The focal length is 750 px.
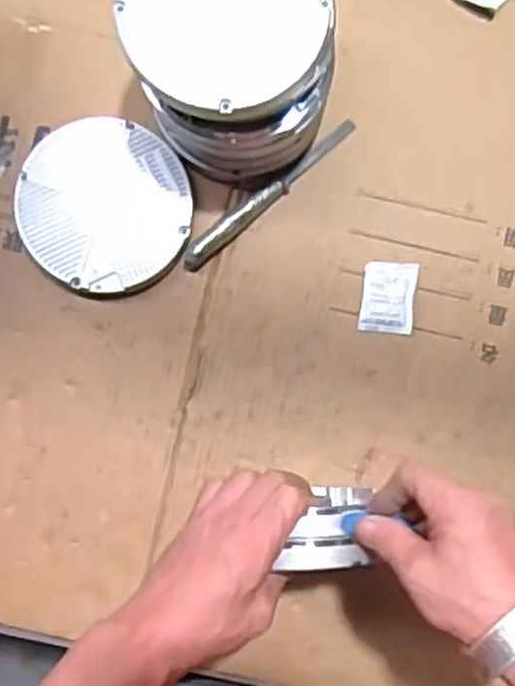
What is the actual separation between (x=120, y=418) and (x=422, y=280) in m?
0.27

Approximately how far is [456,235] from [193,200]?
0.707 feet

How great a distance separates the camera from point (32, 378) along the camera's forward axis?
611 millimetres

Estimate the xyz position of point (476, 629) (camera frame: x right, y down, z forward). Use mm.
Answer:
(115, 151, 386)

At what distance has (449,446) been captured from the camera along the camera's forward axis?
59.9 cm

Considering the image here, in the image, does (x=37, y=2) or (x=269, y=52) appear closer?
(x=269, y=52)

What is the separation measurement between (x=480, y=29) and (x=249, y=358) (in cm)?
33.3

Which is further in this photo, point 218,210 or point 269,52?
point 218,210

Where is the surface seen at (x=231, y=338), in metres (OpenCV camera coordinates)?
(-0.020, -0.003, 0.614)

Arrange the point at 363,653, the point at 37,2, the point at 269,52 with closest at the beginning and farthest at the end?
the point at 269,52 → the point at 363,653 → the point at 37,2

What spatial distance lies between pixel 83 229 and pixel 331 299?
20.3 cm

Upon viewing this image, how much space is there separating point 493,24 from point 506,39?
0.055 ft

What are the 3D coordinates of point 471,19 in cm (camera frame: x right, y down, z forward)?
(17.7, -26.7, 62.9)

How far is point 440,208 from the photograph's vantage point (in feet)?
2.03

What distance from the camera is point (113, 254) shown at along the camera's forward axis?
60.2 cm

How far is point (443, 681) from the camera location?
23.01 inches

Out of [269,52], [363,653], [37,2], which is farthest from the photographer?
[37,2]

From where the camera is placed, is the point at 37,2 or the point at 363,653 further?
the point at 37,2

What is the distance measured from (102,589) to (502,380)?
360 millimetres

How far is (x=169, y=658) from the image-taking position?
0.41 meters

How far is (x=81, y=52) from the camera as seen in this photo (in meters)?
0.64

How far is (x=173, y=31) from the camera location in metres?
0.50

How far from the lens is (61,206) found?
605 millimetres
